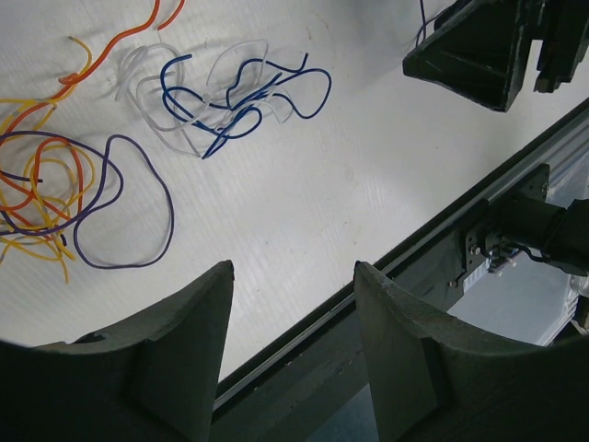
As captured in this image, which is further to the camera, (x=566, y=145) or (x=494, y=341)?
(x=566, y=145)

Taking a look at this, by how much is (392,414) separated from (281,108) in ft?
0.72

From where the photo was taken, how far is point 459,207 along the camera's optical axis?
17.53 inches

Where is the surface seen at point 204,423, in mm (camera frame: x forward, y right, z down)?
(104, -27, 57)

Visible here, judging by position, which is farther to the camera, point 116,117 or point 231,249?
point 231,249

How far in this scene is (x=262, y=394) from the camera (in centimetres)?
35.6

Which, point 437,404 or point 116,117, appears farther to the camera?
point 116,117

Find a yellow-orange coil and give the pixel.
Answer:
(38, 200)

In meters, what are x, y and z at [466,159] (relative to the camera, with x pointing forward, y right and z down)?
(0.415, 0.196, -0.077)

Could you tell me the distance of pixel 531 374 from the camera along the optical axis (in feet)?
0.14

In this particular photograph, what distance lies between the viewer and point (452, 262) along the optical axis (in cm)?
47.1

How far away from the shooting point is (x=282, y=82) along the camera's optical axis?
254 millimetres

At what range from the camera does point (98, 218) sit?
8.60 inches

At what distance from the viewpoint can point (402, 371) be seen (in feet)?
0.27

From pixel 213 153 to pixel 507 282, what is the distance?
56.0 cm

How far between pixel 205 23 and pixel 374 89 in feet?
0.49

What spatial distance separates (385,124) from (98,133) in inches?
9.08

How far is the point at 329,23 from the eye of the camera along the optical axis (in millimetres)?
259
